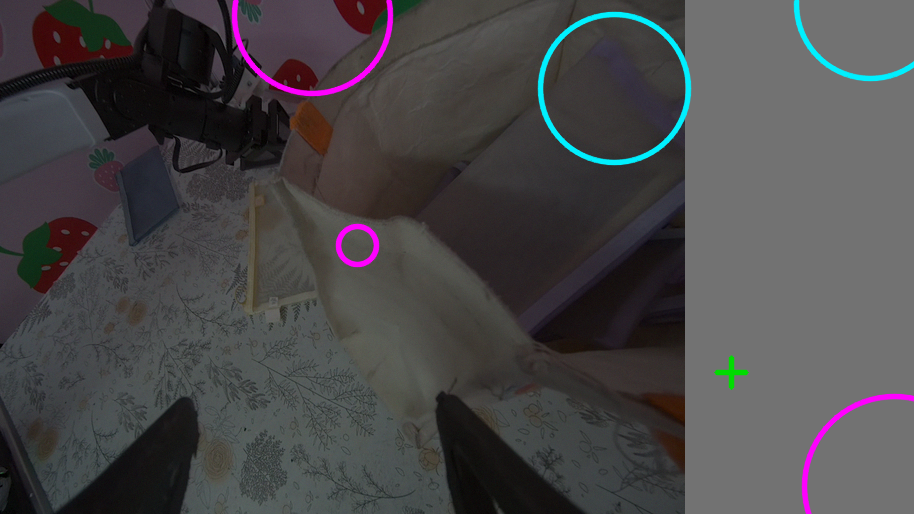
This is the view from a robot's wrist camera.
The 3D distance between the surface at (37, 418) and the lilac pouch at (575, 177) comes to 0.726 m.
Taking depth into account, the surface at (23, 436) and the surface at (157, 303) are 0.264 m apart.
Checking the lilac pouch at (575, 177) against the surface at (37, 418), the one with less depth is the lilac pouch at (575, 177).
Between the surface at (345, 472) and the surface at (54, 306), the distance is 0.592 m.
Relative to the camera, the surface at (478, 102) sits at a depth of 0.280 m.
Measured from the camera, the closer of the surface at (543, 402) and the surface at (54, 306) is the surface at (543, 402).
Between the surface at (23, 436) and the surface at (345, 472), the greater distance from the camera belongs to the surface at (23, 436).
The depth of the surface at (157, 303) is 0.444 m.
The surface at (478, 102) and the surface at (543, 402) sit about 0.273 m from each other.
